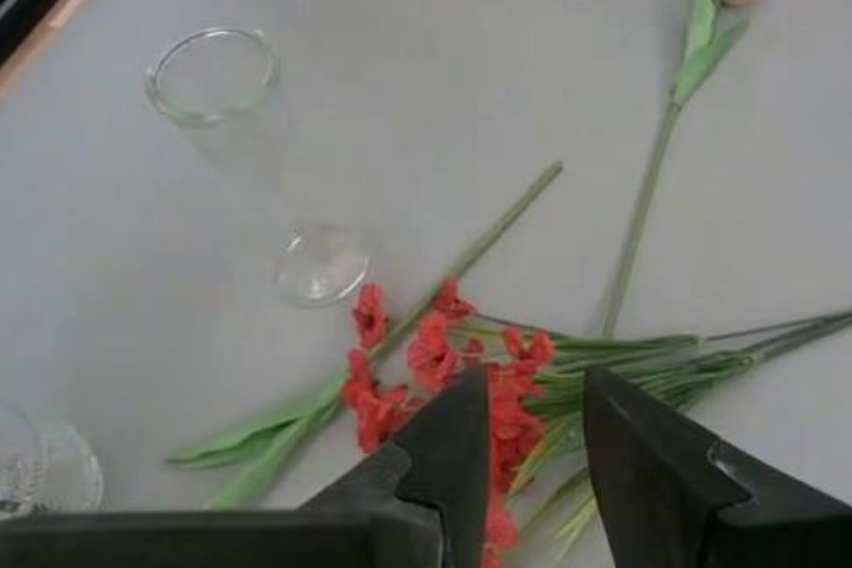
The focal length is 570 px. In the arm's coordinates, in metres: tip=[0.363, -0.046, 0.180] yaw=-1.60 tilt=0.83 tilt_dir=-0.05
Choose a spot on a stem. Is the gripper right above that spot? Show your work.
Stem: pixel (648, 186)
Going straight down, the gripper lands at: (497, 513)
Error right in the image: about 0.093 m
Error up in the image: about 0.187 m
Image right, in the arm's axes = (cos(yaw), sin(yaw)) = (cos(-1.60), sin(-1.60)) = (-0.029, -1.000)
Image up, in the arm's axes = (-sin(yaw), cos(yaw)) = (1.000, -0.029)
Move = error right * image right + error up * image up = 0.093 * (-0.029, -1.000) + 0.187 * (1.000, -0.029) = (0.184, -0.098) m
New position = tip + move = (0.363, -0.046) + (0.184, -0.098) = (0.547, -0.144) m
Length of the move = sqrt(0.184^2 + (-0.098)^2) = 0.208 m
Lined up (within 0.02 m)? 0.208 >= 0.02, so no
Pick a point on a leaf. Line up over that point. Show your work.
Leaf: pixel (699, 67)
Going straight down, the gripper lands at: (497, 513)
Error right in the image: about 0.137 m
Error up in the image: about 0.277 m
Image right, in the arm's axes = (cos(yaw), sin(yaw)) = (cos(-1.60), sin(-1.60)) = (-0.029, -1.000)
Image up, in the arm's axes = (-sin(yaw), cos(yaw)) = (1.000, -0.029)
Move = error right * image right + error up * image up = 0.137 * (-0.029, -1.000) + 0.277 * (1.000, -0.029) = (0.273, -0.145) m
New position = tip + move = (0.363, -0.046) + (0.273, -0.145) = (0.636, -0.191) m
Length of the move = sqrt(0.273^2 + (-0.145)^2) = 0.309 m
Lined up already (within 0.02 m)? 0.309 >= 0.02, so no
